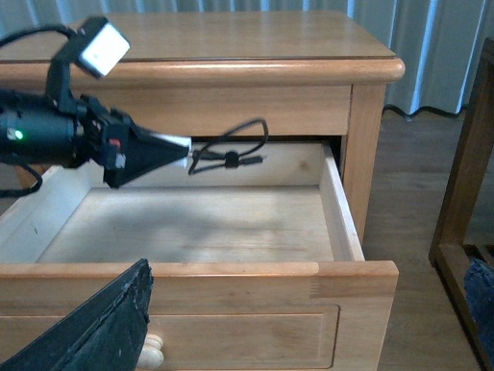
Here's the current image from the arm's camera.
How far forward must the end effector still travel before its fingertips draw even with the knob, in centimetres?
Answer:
10.2
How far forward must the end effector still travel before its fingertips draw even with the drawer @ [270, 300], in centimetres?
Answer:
12.1
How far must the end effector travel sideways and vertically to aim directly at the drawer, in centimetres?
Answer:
0.8 to the left and 14.2 down
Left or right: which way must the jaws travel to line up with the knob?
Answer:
left
